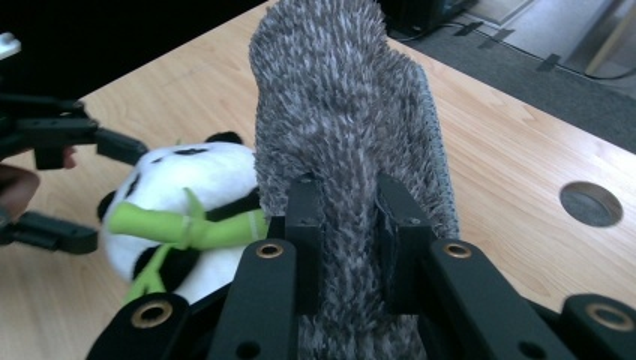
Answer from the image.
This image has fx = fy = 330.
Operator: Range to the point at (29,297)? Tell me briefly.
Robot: The camera is 299 mm from the point at (29,297).
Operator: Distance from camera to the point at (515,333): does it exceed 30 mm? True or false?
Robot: True.
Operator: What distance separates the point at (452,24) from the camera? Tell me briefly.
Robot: The camera is 1563 mm from the point at (452,24).
